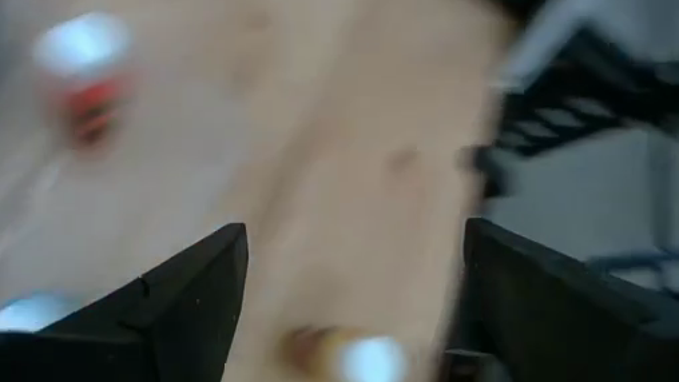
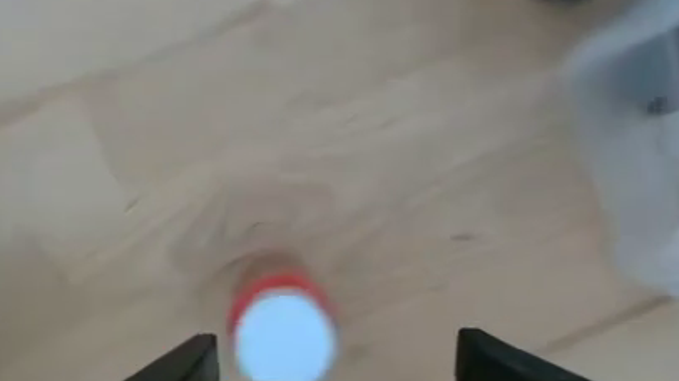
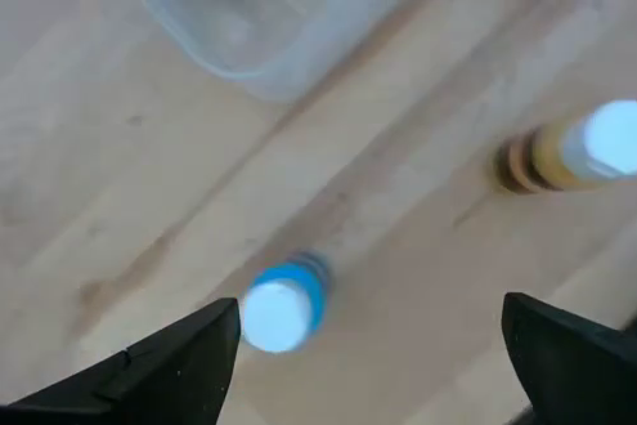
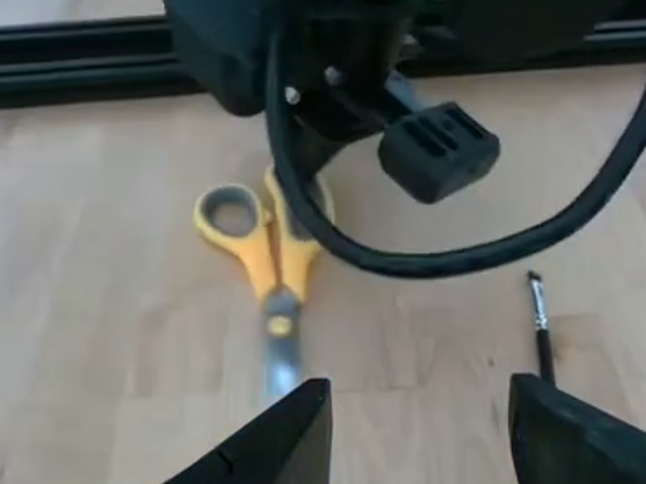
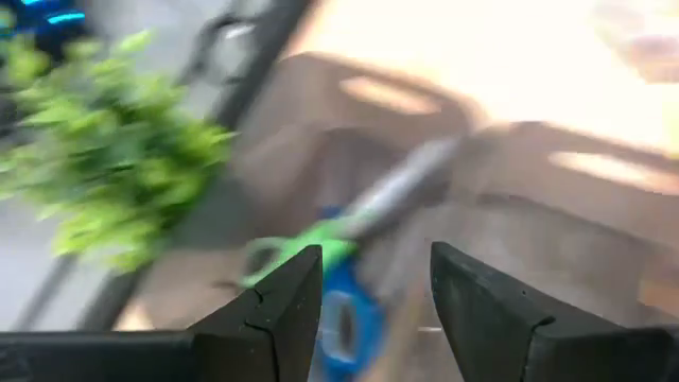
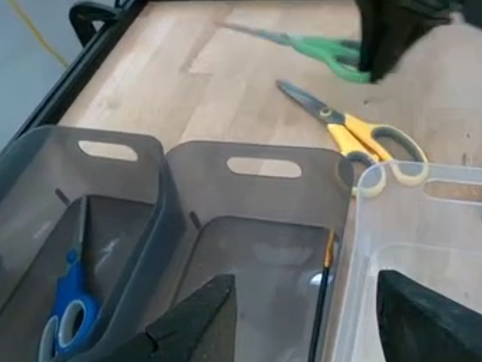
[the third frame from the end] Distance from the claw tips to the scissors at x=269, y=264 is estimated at 0.204 m.
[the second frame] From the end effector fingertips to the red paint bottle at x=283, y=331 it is 0.045 m.
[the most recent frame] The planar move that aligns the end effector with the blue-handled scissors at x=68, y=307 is 0.147 m to the left and 0.121 m down.
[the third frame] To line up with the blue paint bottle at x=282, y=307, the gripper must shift left.
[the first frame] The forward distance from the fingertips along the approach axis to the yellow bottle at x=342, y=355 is 0.092 m.
